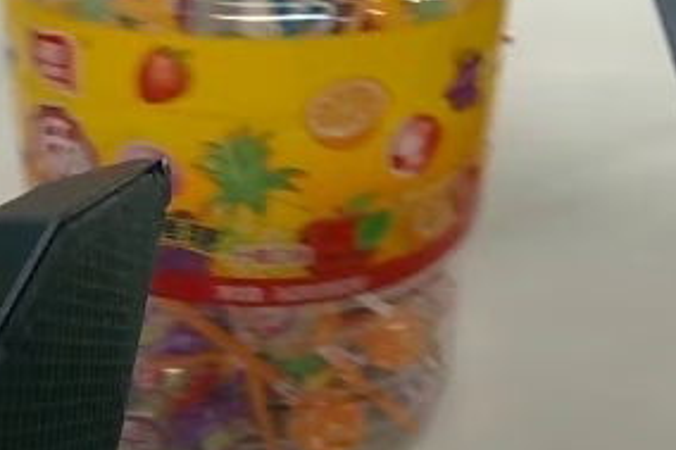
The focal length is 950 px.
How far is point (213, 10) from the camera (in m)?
0.20
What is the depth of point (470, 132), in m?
0.23
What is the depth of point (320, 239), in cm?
22.3
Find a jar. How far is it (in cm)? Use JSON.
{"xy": [255, 91], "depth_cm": 20.4}
